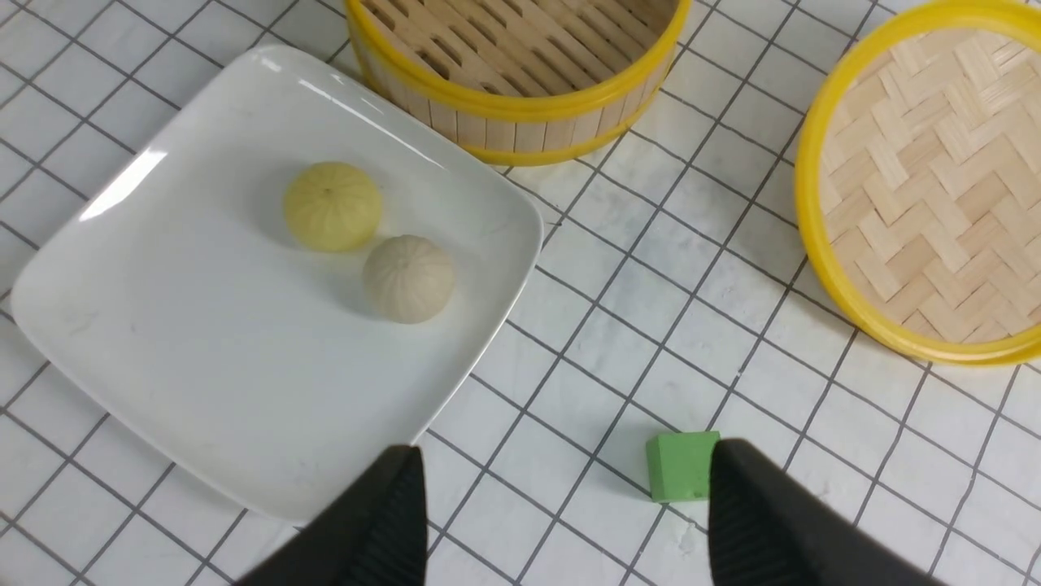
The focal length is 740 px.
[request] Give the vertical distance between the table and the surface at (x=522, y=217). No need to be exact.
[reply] 20 mm.
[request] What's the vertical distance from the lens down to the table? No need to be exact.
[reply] 424 mm.
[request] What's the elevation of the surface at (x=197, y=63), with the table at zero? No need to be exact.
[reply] 0 mm.
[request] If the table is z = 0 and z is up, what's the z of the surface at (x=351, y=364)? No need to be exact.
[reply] 0 mm.
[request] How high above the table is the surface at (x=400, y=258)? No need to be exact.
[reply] 44 mm.
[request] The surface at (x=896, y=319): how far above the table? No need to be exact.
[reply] 15 mm.
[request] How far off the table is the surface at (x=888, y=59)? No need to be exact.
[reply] 53 mm.
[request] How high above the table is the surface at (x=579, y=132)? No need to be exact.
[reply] 32 mm.
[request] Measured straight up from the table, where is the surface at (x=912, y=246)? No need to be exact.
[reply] 18 mm.
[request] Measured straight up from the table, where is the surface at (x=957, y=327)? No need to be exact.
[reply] 22 mm.
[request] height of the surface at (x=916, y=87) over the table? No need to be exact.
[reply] 44 mm.
